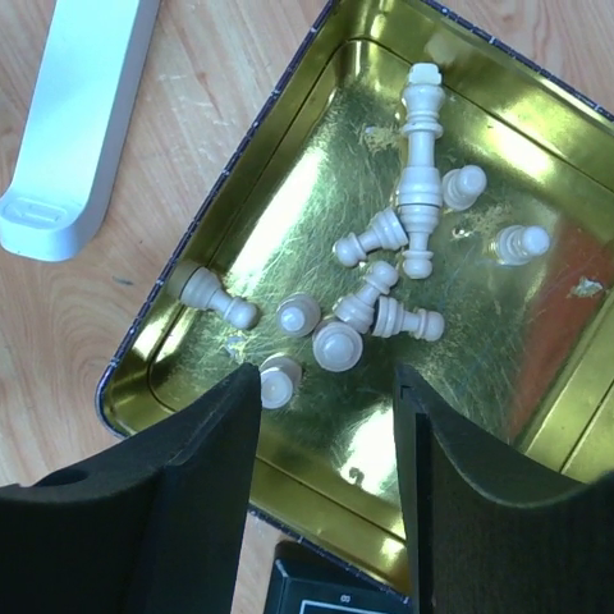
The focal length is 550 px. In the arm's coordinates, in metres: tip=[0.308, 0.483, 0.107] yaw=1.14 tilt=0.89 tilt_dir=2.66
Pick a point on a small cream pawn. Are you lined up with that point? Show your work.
Small cream pawn: at (418, 322)
Spot straight below the gripper: (323, 360)
Gap right in the picture ≈ 0.037 m
Gap up in the picture ≈ 0.014 m
Picture right, in the arm's axes = (cos(yaw), sin(yaw)) = (cos(1.14), sin(1.14)) = (0.418, 0.909)
Picture up, in the arm's axes = (-sin(yaw), cos(yaw)) = (-0.909, 0.418)
Move = gap right × picture right + gap up × picture up = 0.037 × (0.418, 0.909) + 0.014 × (-0.909, 0.418) = (0.003, 0.039) m
Target = tip + move = (0.308, 0.483) + (0.003, 0.039) = (0.311, 0.522) m
Length of the move = √(0.003² + 0.039²) = 0.039 m
Lined up (within 0.02 m)? 0.039 ≥ 0.02, so no
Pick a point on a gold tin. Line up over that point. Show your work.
Gold tin: at (577, 354)
Spot straight below the gripper: (323, 360)
Gap right in the picture ≈ 0.106 m
Gap up in the picture ≈ 0.000 m
Picture right, in the arm's axes = (cos(yaw), sin(yaw)) = (cos(1.14), sin(1.14)) = (0.418, 0.909)
Picture up, in the arm's axes = (-sin(yaw), cos(yaw)) = (-0.909, 0.418)
Move = gap right × picture right + gap up × picture up = 0.106 × (0.418, 0.909) + 0.000 × (-0.909, 0.418) = (0.044, 0.096) m
Target = tip + move = (0.308, 0.483) + (0.044, 0.096) = (0.352, 0.579) m
Length of the move = √(0.044² + 0.096²) = 0.106 m
Lined up to begin with (within 0.02 m)? 0.106 ≥ 0.02, so no
